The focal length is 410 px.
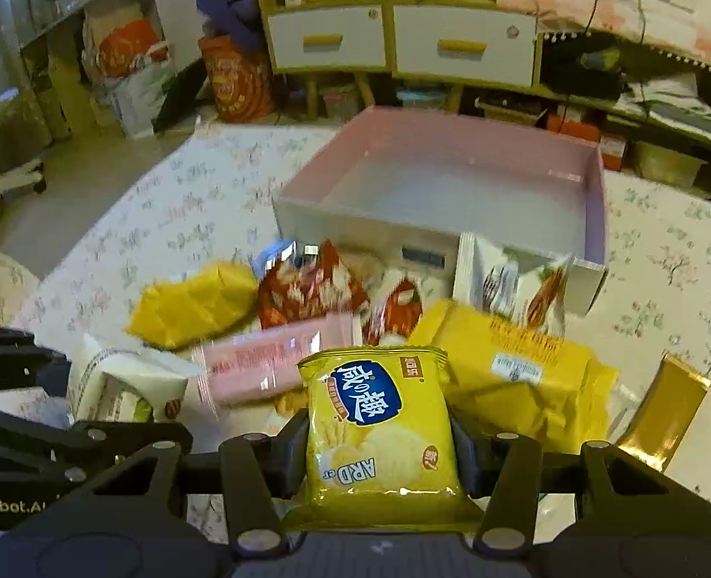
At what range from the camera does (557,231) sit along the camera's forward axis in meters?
0.331

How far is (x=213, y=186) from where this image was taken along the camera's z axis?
0.457 meters

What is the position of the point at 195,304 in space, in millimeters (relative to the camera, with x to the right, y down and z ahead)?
(-109, 9, 270)

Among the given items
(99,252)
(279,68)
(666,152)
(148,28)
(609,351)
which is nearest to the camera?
(609,351)

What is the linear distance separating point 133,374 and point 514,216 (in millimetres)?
325

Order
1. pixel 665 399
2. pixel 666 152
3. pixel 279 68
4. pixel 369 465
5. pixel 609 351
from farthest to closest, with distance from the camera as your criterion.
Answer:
pixel 279 68 → pixel 666 152 → pixel 609 351 → pixel 665 399 → pixel 369 465

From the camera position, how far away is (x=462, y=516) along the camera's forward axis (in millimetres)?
99

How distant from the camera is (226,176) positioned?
0.468 m

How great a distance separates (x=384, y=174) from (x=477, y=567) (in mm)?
401

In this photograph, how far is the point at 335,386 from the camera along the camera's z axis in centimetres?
13.3

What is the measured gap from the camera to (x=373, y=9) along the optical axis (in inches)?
36.06

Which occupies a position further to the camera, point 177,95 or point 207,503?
point 177,95

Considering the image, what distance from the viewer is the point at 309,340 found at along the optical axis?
0.745ft

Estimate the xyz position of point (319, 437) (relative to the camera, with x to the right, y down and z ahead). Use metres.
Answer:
(-0.011, 0.045, 0.119)

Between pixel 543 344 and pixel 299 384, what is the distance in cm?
13.4

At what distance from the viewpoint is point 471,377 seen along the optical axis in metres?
0.184

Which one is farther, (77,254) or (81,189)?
(81,189)

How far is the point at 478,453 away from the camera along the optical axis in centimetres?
10.1

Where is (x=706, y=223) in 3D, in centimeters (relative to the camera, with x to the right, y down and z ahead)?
(37.6, -8.2, 32.4)

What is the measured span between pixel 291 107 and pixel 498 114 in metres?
0.698

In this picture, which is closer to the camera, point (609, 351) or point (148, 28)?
point (609, 351)

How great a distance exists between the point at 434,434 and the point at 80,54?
207.3cm

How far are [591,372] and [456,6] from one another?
988mm
